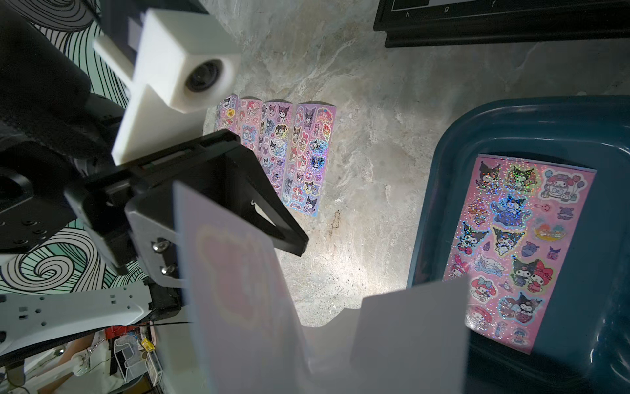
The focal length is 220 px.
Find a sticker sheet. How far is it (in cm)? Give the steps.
Position in the image: (521, 209)
Opposite edges: (476, 331), (538, 161)
Apparent size = sqrt((538 - 476)^2 + (331 - 161)^2) = 181 px
Actual size ≈ 17.3 cm
Distance from the camera = focal length * actual size / apparent size = 220 * 17.3 / 181 = 21.0 cm
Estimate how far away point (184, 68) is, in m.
0.092
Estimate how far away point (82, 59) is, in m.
0.517
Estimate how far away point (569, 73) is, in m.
0.199
